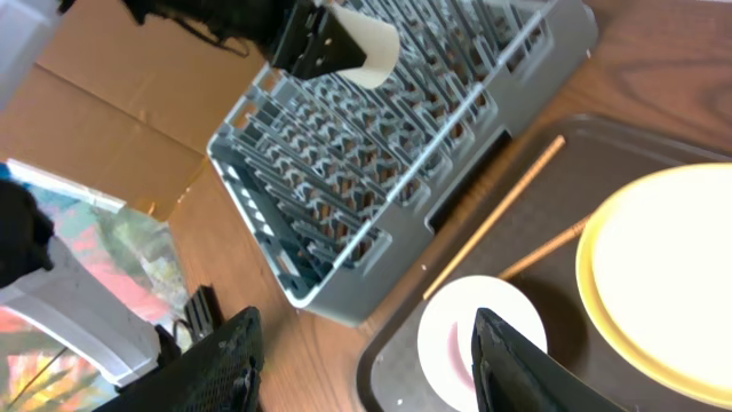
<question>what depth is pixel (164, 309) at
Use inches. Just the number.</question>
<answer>43.5</answer>
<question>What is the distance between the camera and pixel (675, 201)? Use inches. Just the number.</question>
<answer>12.8</answer>
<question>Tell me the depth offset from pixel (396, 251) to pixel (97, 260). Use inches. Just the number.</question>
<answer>20.5</answer>
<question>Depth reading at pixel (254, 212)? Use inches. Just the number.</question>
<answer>22.8</answer>
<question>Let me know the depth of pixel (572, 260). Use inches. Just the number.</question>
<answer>14.2</answer>
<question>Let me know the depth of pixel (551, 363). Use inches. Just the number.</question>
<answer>2.7</answer>
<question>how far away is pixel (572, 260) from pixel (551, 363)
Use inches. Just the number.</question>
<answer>13.3</answer>
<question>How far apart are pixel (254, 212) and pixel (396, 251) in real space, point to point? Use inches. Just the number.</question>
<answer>9.9</answer>
